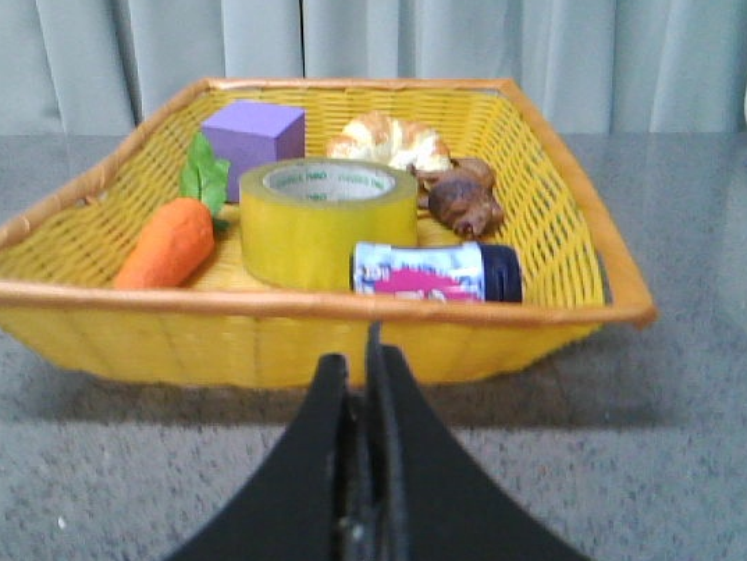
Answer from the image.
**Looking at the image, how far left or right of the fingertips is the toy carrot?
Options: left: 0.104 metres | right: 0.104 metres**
left: 0.104 metres

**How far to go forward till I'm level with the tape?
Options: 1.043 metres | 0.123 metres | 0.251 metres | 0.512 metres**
0.251 metres

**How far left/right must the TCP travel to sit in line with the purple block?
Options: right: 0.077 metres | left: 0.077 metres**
left: 0.077 metres

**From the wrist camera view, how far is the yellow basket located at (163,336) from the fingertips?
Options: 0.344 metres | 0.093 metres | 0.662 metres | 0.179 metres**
0.179 metres

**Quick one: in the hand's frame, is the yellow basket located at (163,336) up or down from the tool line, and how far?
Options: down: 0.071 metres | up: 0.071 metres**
down: 0.071 metres

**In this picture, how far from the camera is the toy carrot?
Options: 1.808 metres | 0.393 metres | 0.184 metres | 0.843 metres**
0.393 metres

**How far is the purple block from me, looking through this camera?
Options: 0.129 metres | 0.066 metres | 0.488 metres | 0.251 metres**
0.488 metres

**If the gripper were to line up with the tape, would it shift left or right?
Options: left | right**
left

